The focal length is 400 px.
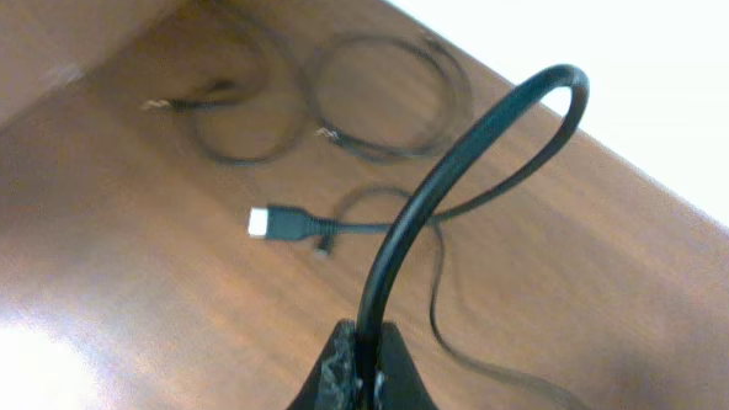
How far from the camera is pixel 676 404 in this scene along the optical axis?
0.458m

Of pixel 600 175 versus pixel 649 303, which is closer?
pixel 649 303

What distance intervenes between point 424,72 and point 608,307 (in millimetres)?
416

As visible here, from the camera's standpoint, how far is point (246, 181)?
508 mm

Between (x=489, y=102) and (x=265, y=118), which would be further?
(x=489, y=102)

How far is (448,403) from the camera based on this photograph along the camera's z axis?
433mm

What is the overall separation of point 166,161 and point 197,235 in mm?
109

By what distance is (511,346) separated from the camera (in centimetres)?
46.4

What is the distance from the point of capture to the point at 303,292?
1.517ft

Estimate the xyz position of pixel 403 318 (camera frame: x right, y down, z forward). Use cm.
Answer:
(4.5, 13.1, 46.3)

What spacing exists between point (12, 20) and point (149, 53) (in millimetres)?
147

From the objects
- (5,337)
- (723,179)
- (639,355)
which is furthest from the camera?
(723,179)

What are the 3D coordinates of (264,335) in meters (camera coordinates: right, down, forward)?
(-0.110, 0.143, 0.440)

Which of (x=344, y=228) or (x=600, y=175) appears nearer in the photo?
(x=344, y=228)

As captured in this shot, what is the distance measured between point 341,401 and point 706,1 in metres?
0.535

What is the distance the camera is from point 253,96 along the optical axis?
560 mm

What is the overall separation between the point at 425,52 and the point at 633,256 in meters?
0.423

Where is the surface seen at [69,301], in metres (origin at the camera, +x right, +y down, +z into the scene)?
(-0.315, 0.103, 0.432)

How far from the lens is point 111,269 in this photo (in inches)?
17.70

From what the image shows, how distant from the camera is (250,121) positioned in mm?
543

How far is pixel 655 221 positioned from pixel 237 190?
0.577 m

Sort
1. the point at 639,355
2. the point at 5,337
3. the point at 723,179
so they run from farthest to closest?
the point at 723,179
the point at 639,355
the point at 5,337

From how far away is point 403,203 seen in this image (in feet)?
1.705
